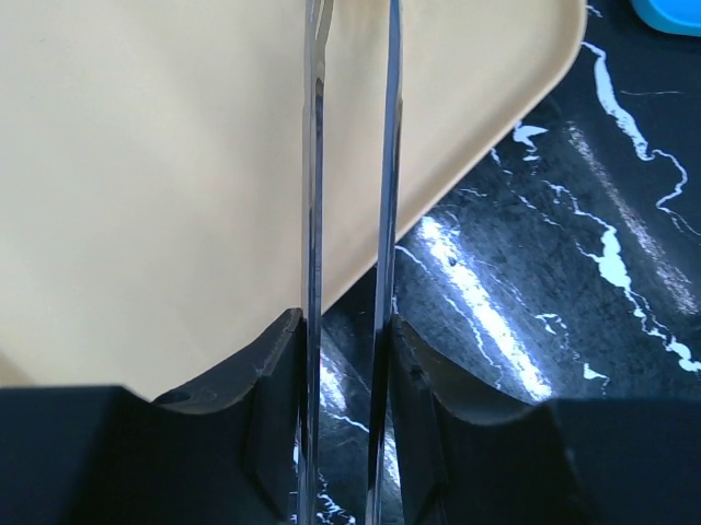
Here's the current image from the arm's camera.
**Check whether the distance from the camera to the tray @ (x=164, y=165) exceeds 8 centimeters. True or false?**
True.

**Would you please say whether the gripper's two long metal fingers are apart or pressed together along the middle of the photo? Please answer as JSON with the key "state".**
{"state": "apart"}

**Quick one: depth of pixel (x=56, y=222) in cm?**
Approx. 20.0 centimeters.

**How much more depth does pixel (x=354, y=328) have than pixel (x=394, y=384) in cm?**
Approx. 7.2 centimeters.

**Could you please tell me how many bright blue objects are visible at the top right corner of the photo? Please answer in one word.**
One

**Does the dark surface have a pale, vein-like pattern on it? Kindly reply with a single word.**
Yes

